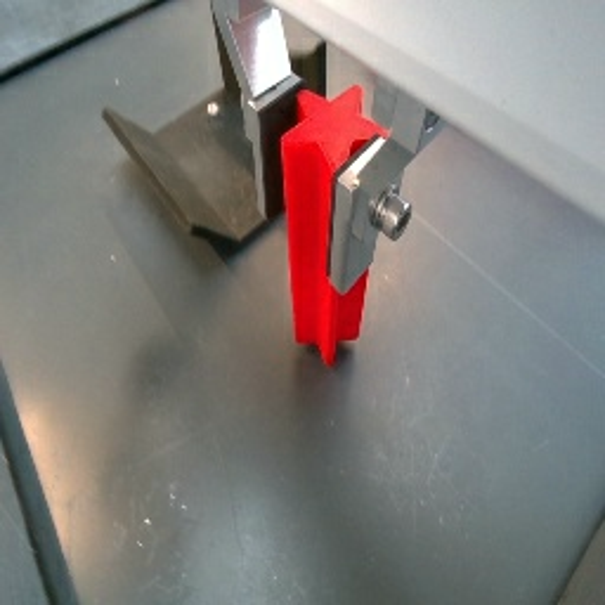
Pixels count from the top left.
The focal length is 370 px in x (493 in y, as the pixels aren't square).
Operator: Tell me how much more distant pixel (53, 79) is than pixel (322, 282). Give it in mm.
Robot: 185
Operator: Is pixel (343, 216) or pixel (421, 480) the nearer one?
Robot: pixel (343, 216)
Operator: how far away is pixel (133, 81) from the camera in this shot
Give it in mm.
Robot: 341
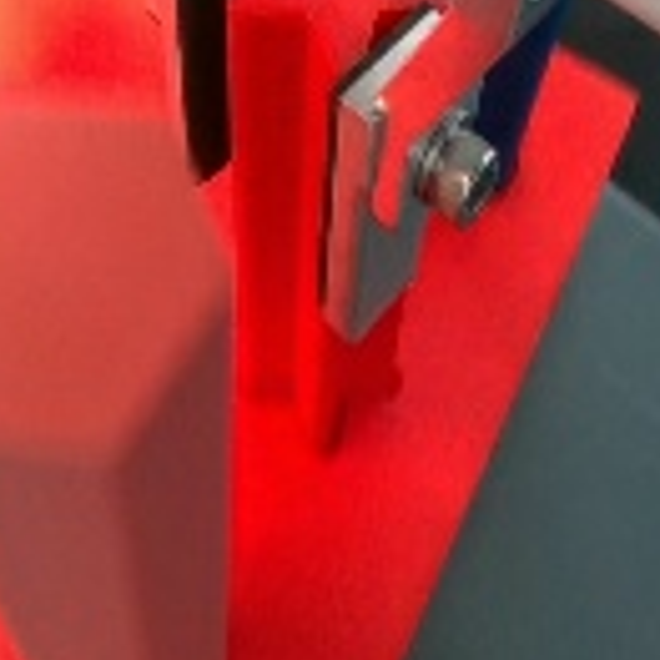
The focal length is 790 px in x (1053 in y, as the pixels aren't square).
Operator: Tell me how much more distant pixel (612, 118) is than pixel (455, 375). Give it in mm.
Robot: 48
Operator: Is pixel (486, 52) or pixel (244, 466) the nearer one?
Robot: pixel (486, 52)
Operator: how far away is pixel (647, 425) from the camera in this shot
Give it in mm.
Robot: 251
